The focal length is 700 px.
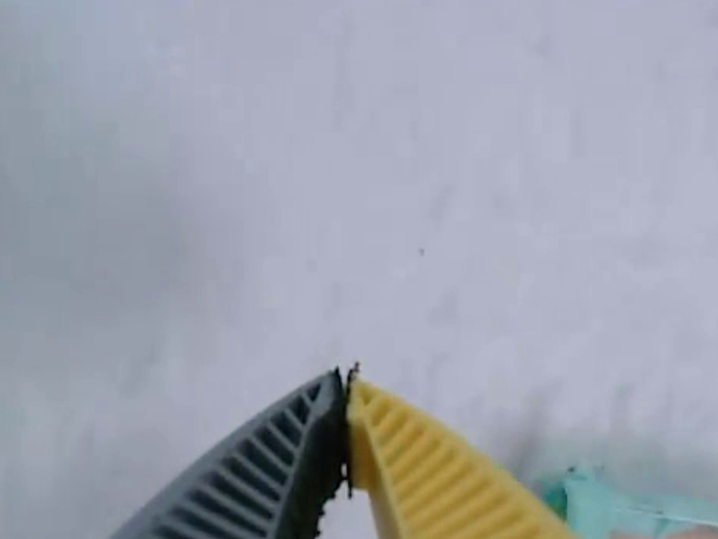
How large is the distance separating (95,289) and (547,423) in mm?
124

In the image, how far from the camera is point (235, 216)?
18.3 cm

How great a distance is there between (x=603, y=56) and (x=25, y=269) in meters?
0.160

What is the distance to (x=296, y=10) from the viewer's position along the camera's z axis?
184mm

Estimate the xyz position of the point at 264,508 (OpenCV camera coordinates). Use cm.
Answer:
(-1.3, 3.3, 9.8)

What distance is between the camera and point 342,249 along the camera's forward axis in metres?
0.184

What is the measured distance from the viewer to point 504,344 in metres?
0.188

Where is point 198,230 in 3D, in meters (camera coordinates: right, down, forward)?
(-0.041, -0.010, 0.182)

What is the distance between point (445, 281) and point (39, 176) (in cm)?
10.6

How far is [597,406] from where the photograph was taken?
0.190 metres

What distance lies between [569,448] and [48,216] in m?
0.149

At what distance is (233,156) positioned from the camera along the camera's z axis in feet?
0.600

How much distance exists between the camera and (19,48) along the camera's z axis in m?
0.182

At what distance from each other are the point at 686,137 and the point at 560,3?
0.050m

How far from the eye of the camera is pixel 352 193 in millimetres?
184

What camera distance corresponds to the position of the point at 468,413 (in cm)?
18.8

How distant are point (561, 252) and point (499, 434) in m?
0.052

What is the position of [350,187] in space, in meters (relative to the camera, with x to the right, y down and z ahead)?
(-0.002, -0.022, 0.184)
